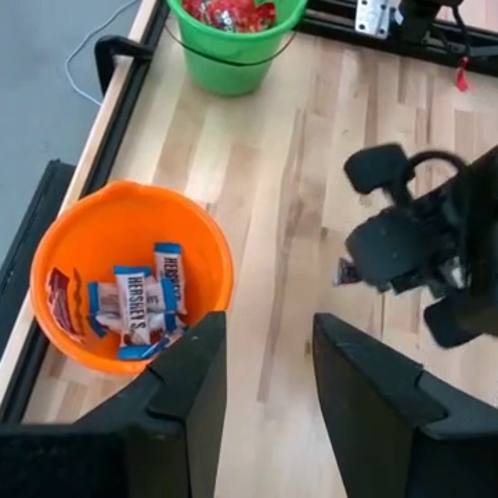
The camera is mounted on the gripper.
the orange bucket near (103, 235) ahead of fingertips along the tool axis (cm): 33
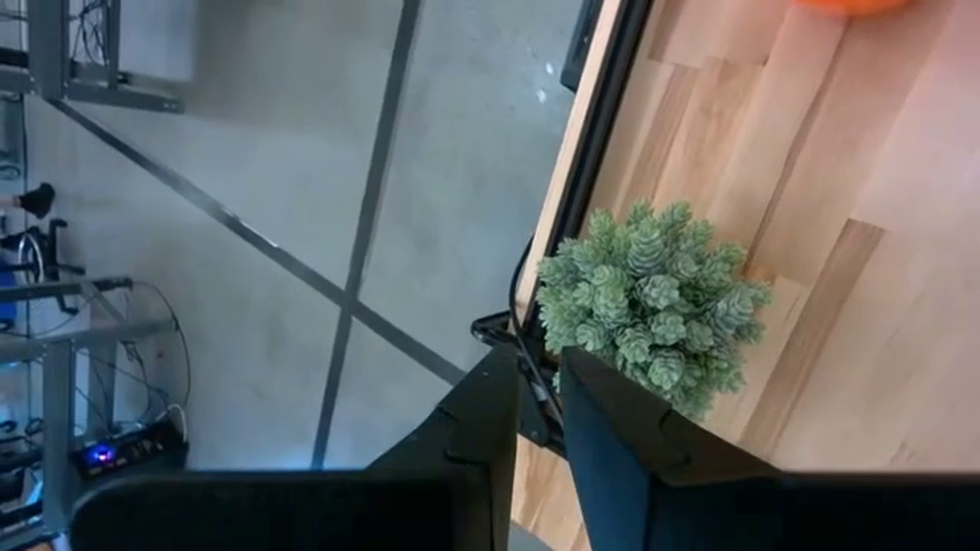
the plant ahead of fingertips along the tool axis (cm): 17
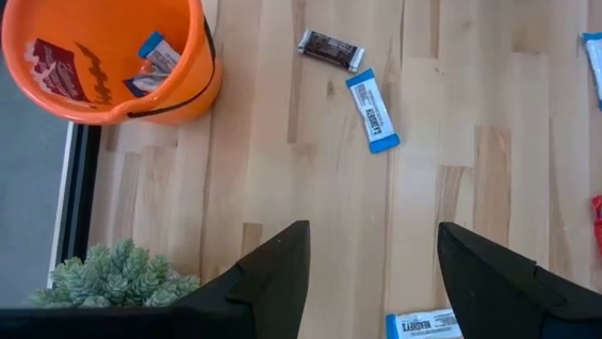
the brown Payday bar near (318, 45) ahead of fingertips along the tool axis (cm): 35
